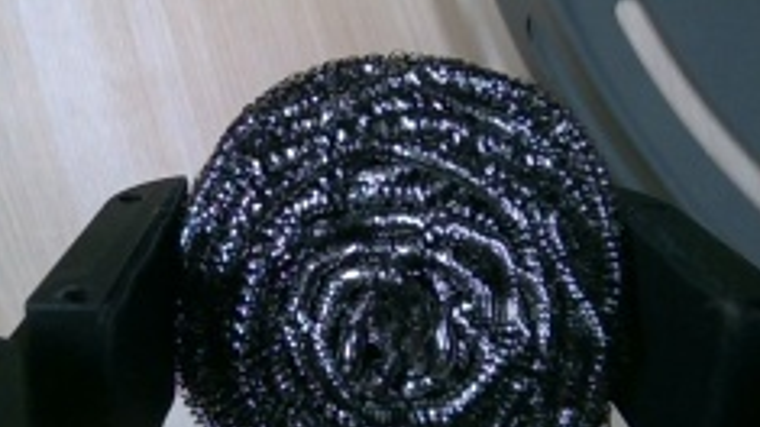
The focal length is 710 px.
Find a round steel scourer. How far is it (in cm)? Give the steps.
Location: (396, 328)
Endpoints: (185, 295), (616, 295)
Size in pixels = 616 − 185 = 431 px
True size ≈ 4.4 cm
Distance from the camera = focal length × true size ÷ size in pixels = 710 × 4.4 ÷ 431 = 7.2 cm
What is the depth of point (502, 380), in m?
0.069
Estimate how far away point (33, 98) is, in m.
0.200
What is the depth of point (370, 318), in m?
0.068
